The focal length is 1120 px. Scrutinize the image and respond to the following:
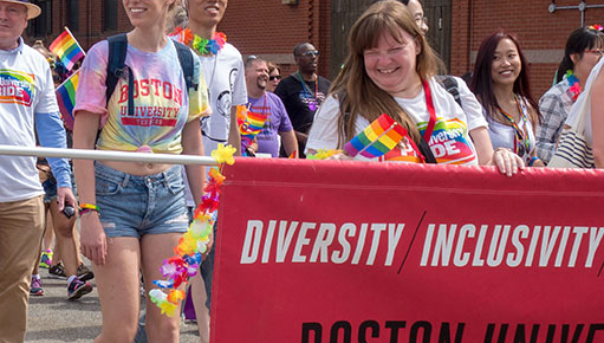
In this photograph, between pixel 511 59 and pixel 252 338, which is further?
pixel 511 59

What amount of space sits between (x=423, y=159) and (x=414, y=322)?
62 centimetres

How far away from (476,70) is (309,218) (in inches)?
116

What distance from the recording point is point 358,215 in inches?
149

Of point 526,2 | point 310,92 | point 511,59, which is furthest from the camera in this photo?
point 526,2

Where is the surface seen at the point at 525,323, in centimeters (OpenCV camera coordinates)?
(80, 55, 395)

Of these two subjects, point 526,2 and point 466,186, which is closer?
point 466,186

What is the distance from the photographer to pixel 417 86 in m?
4.22

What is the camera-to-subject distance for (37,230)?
6.65m

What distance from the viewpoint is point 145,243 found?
490 cm

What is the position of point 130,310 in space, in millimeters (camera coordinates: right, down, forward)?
(-724, 590, 4797)

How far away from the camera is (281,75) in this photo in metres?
25.1

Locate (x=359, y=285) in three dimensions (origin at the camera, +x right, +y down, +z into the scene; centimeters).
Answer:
(20, 39, 382)

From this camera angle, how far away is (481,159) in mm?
4369

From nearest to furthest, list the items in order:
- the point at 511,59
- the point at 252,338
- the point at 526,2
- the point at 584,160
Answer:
the point at 252,338 < the point at 584,160 < the point at 511,59 < the point at 526,2

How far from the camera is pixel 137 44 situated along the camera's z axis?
5000 millimetres

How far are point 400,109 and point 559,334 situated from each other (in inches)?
39.7

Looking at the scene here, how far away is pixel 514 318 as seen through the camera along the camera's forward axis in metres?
3.93

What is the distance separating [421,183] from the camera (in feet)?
12.4

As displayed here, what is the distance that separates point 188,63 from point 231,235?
5.28ft

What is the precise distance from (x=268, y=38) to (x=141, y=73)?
2080 cm

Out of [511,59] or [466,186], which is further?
[511,59]

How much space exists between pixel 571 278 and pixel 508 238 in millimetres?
293
